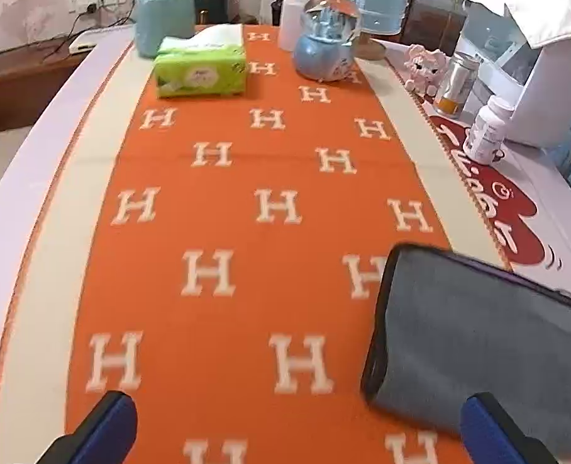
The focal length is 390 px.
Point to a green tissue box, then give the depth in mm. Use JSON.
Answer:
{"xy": [201, 67], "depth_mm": 520}

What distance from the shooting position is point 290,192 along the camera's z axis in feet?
1.407

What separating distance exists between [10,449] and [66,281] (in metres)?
0.165

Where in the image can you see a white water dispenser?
(549, 61)

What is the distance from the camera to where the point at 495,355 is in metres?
0.305

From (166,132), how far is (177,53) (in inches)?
5.31

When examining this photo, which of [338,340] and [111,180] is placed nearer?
[338,340]

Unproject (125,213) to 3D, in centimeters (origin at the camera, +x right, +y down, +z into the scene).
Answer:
(-16.8, -2.3, 38.4)

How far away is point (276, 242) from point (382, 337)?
14.3cm

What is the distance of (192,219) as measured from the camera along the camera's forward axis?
1.270 feet

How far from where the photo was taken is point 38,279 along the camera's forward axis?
0.319 meters

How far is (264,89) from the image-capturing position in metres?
0.587

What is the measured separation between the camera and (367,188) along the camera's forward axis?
0.449 m

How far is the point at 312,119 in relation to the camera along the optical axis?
0.540 meters

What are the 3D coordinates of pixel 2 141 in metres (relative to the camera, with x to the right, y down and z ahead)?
(-1.566, -0.565, 1.696)

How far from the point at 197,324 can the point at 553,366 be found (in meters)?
0.347

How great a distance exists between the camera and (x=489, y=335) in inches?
12.57

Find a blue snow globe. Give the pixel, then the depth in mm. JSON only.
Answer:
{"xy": [327, 39], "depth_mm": 583}

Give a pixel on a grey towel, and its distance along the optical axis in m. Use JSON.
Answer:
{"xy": [492, 350], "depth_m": 0.308}

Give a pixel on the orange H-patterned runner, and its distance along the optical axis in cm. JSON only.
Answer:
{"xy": [234, 250], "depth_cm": 36.6}

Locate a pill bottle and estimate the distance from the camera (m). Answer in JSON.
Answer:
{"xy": [486, 130], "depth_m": 0.495}

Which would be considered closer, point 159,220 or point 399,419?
point 399,419

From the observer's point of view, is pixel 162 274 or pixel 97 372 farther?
pixel 162 274
